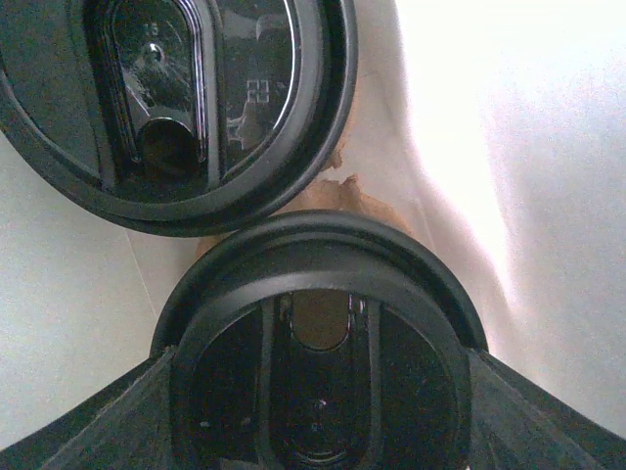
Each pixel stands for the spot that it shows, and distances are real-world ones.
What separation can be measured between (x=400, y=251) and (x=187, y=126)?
6.9cm

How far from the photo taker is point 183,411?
0.09 metres

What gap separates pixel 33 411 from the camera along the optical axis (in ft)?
0.67

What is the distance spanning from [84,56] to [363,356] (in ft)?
0.34

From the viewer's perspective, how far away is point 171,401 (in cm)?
8.8

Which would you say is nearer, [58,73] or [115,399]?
[115,399]

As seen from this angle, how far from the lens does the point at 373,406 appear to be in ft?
0.29

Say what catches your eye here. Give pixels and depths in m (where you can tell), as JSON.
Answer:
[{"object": "brown pulp carrier", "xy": [342, 190]}, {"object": "lidded cup", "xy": [319, 382], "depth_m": 0.097}]

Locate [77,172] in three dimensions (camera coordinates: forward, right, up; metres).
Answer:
(0.106, -0.065, 0.018)

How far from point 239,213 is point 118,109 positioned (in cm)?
4.4

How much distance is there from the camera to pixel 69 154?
10.5cm

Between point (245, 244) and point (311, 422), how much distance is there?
0.163 ft

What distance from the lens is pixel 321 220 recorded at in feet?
0.35

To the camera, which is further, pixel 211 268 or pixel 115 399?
pixel 211 268

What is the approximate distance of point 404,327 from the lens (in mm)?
88

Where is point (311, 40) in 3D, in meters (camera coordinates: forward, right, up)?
(0.099, 0.001, 0.051)

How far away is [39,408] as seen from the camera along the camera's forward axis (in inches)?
8.05
